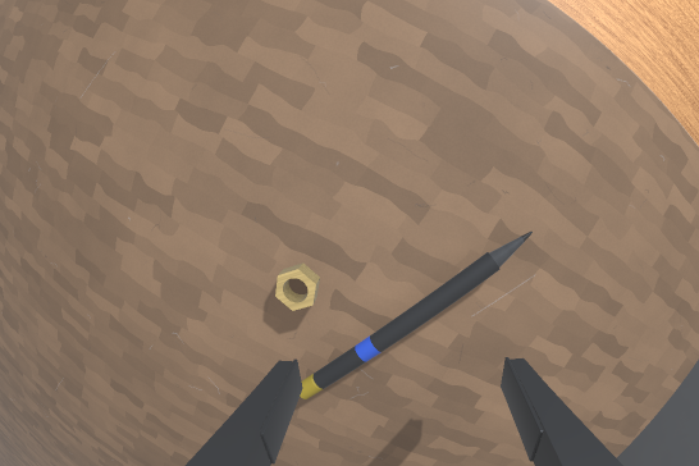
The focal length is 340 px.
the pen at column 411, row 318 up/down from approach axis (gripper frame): up by 1.5 cm
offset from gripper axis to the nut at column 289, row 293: left by 4.6 cm, then up by 2.4 cm
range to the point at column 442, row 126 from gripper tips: 9.6 cm
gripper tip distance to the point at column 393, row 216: 6.1 cm
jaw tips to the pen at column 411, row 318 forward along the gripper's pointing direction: 1.9 cm
